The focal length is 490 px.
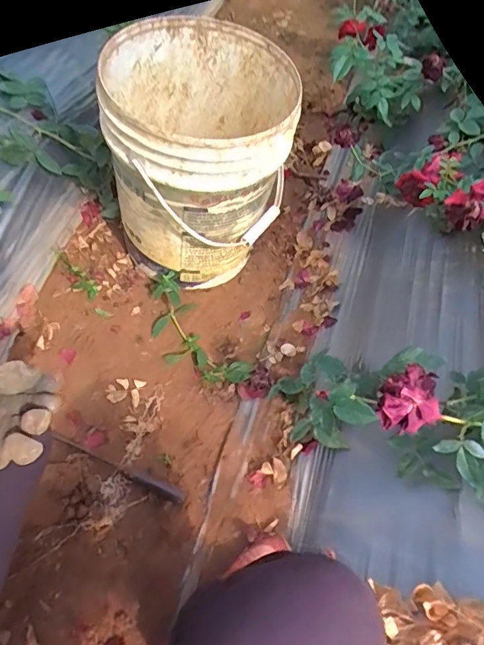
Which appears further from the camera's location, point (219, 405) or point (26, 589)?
point (219, 405)

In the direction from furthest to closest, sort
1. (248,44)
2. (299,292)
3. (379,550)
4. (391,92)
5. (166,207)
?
1. (391,92)
2. (299,292)
3. (248,44)
4. (166,207)
5. (379,550)

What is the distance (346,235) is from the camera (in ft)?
3.507

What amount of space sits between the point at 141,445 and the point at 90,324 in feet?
0.818

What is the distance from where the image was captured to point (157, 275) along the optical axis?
93.4 centimetres

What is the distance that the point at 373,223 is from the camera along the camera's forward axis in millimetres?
1039

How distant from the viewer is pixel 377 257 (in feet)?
3.173

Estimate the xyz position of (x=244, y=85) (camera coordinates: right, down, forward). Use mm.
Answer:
(5, -424, 881)

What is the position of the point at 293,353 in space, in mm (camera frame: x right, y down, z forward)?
(95, 56, 897)

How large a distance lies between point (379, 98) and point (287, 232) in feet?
1.193

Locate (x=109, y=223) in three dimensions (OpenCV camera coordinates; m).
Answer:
(-0.274, -0.206, 1.017)

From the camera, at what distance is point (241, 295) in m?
0.977

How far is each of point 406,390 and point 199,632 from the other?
294 mm

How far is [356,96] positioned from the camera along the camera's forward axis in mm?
1202

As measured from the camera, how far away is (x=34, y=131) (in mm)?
878

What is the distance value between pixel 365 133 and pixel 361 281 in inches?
21.38

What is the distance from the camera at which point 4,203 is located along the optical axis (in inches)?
31.43

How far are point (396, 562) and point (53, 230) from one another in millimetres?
807

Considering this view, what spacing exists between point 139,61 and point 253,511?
0.759 metres

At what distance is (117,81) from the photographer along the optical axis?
0.814 meters

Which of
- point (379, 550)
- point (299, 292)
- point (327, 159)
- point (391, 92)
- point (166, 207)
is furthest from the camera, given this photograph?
point (327, 159)

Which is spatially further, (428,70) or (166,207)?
(428,70)

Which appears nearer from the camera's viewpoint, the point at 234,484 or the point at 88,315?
the point at 234,484
